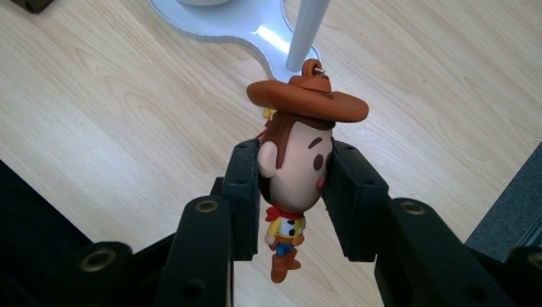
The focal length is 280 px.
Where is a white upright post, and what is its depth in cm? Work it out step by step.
Position in the image: (307, 30)
Edge pixels: (295, 30), (314, 36)
Span in the image = √((314 - 295)² + (36 - 30)²) = 20 px
True span ≈ 1.7 cm
Distance = focal length · true span / span in the image = 280 · 1.7 / 20 = 23.8 cm
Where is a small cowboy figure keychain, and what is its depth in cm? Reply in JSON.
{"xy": [294, 159], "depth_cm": 9.1}
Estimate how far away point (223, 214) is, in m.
0.070
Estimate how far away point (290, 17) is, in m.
0.322
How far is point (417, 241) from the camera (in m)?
0.060
